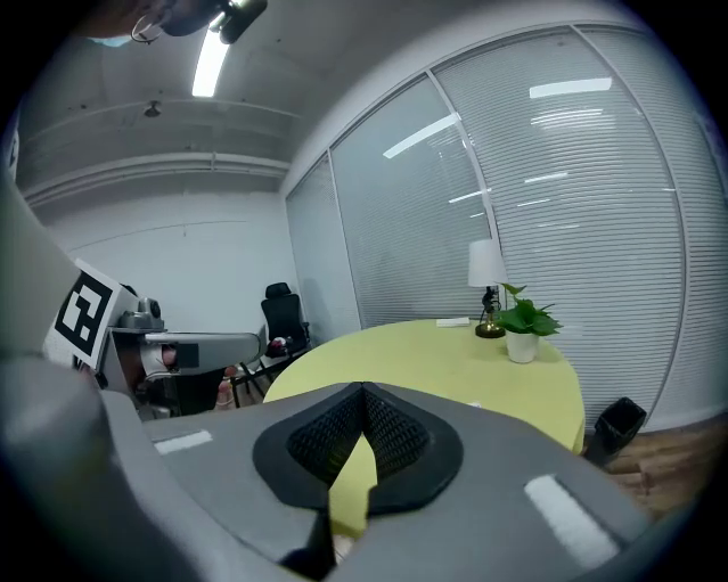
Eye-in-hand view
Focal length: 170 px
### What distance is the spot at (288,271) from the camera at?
229.0 cm

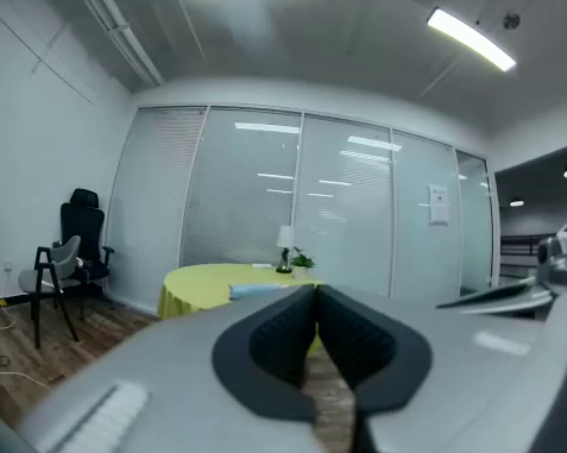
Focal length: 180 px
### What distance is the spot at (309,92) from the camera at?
175.9 cm

